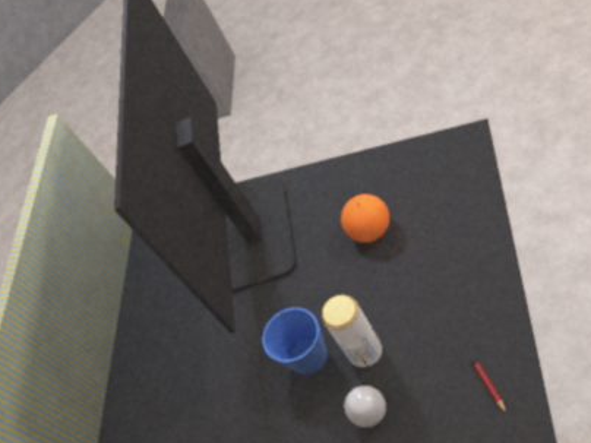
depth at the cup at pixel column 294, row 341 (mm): 1087
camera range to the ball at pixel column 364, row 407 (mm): 938
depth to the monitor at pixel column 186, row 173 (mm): 1044
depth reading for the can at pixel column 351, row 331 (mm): 943
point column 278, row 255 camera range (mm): 1201
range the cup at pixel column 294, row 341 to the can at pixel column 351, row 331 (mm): 168
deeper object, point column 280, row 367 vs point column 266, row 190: point column 266, row 190
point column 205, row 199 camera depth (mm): 1090
